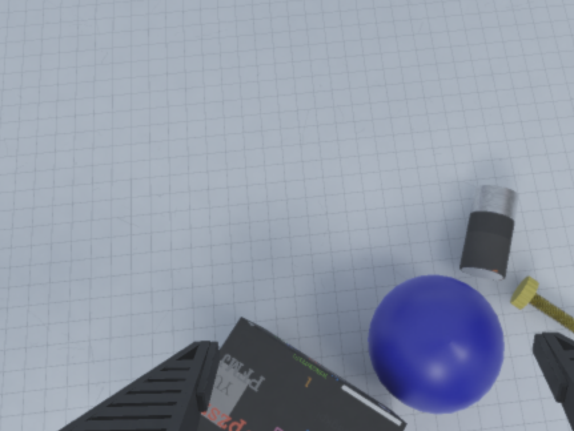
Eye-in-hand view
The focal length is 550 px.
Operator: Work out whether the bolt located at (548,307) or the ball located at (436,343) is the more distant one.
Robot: The bolt is further away.
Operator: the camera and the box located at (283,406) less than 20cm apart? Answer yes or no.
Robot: no
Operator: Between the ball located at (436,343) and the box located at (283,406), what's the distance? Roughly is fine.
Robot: It's about 7cm.
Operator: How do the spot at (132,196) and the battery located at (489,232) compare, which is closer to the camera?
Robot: I'd say the battery located at (489,232).
